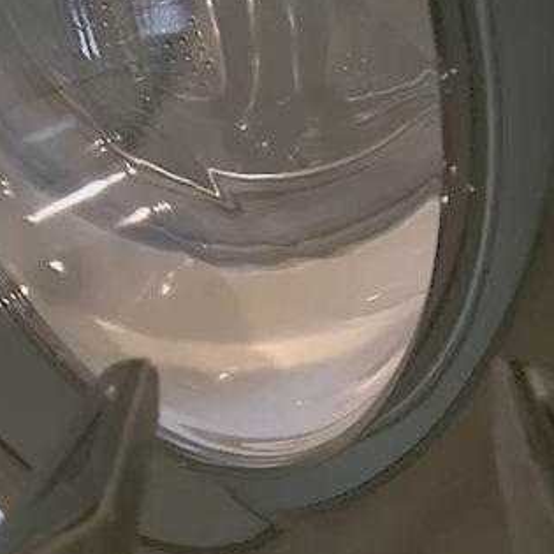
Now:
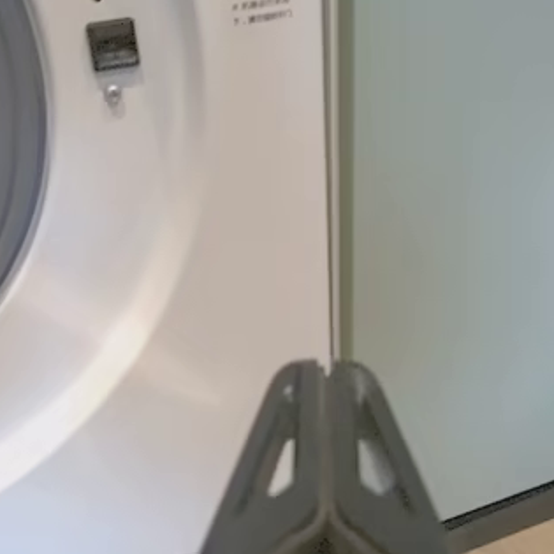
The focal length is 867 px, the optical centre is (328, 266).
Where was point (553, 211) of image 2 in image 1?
out of view
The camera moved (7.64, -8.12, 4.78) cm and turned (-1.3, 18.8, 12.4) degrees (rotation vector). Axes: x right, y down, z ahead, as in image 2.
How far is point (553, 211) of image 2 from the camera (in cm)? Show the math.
In image 1: out of view, so can't triangulate
Depth by eye ≈ 53.1 cm
